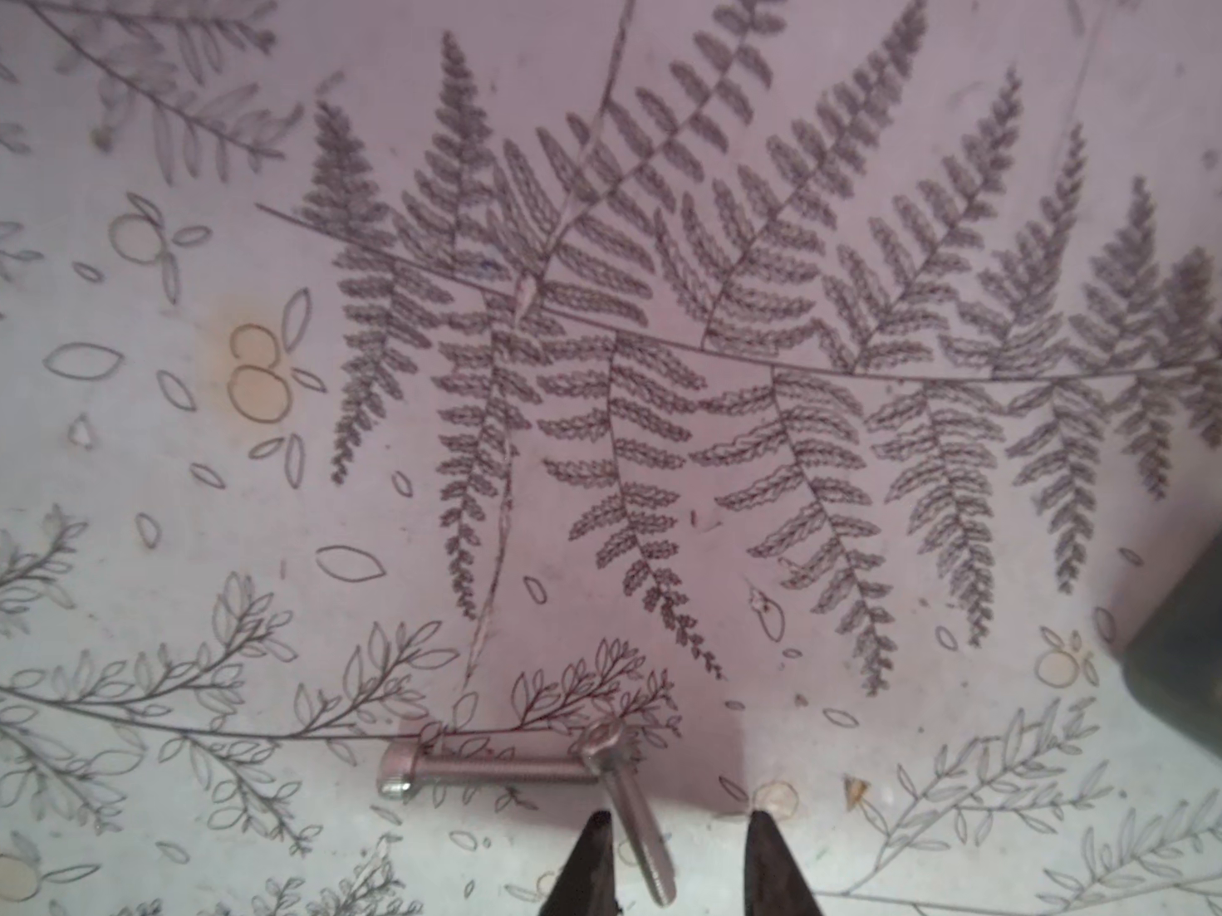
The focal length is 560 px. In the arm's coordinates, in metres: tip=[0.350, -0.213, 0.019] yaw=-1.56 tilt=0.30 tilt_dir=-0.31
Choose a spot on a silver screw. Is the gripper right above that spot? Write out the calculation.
Silver screw: at (608, 738)
Where the gripper would land: (684, 804)
Error right in the picture ≈ -0.014 m
Error up in the picture ≈ 0.013 m
Picture right, in the arm's axes = (cos(yaw), sin(yaw)) = (cos(-1.56), sin(-1.56)) = (0.011, -1.000)
Picture up, in the arm's axes = (-sin(yaw), cos(yaw)) = (1.000, 0.011)
Move = error right × picture right + error up × picture up = -0.014 × (0.011, -1.000) + 0.013 × (1.000, 0.011) = (0.013, 0.014) m
New position = tip + move = (0.350, -0.213) + (0.013, 0.014) = (0.363, -0.199) m
Distance to move = √(0.013² + 0.014²) = 0.019 m
Lined up (within 0.02 m)? 0.019 < 0.02, so yes
